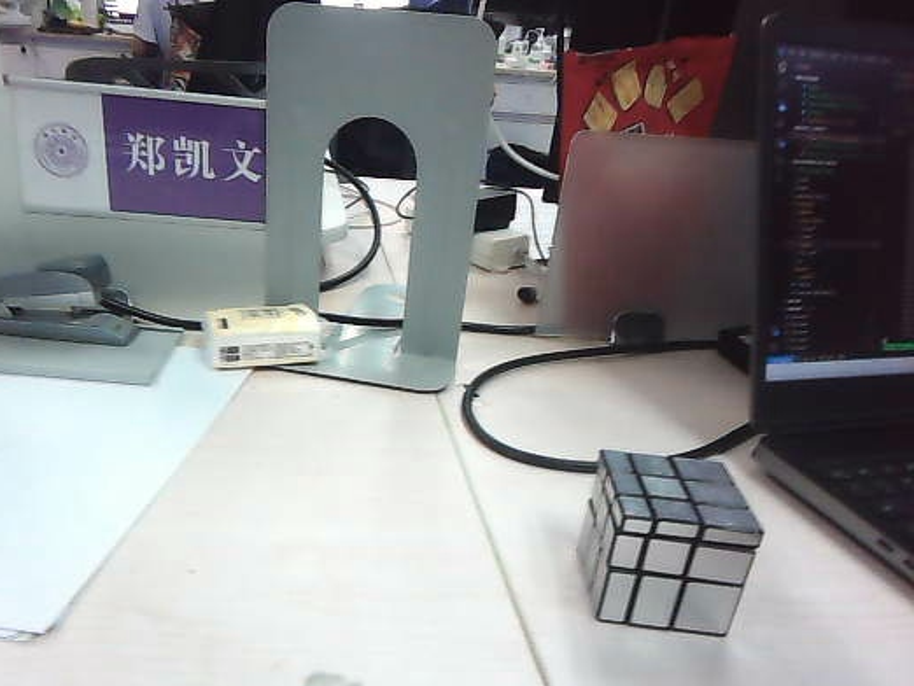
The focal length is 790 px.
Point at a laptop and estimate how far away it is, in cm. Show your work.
Pixel: (655, 223)
Opposite edges: (645, 310), (652, 136)
Span in pixels = sqrt((652 - 645)^2 + (310 - 136)^2) = 174 px
Actual span: about 13.6 cm
Depth = focal length * actual span / span in pixels = 790 * 13.6 / 174 = 61.7 cm
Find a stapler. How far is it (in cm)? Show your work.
Pixel: (51, 301)
Opposite edges: (36, 336), (42, 265)
Span in pixels = sqrt((42 - 36)^2 + (336 - 265)^2) = 71 px
Actual span: about 5.0 cm
Depth = focal length * actual span / span in pixels = 790 * 5.0 / 71 = 55.6 cm
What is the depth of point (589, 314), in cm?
64.7
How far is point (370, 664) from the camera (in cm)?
32.0
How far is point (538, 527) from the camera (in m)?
0.412
